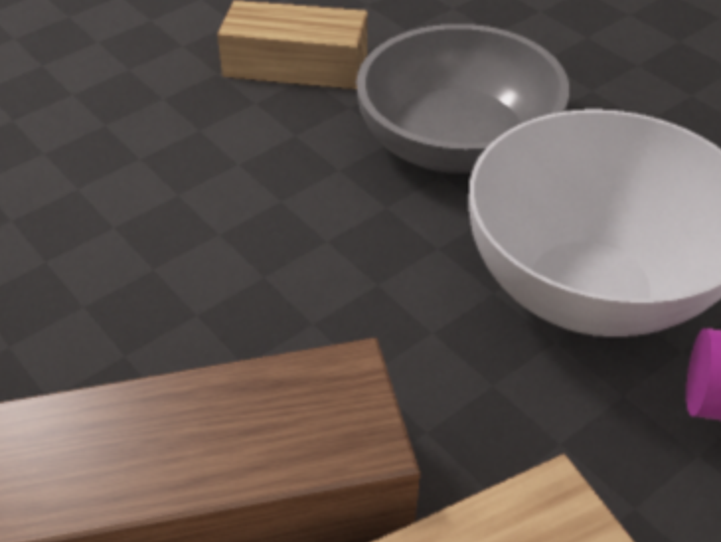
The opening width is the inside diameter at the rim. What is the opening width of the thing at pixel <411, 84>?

8.9 cm

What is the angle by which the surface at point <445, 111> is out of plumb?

90°

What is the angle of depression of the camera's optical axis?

46°

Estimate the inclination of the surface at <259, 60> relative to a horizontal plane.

90°

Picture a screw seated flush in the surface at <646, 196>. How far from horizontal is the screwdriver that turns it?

38°

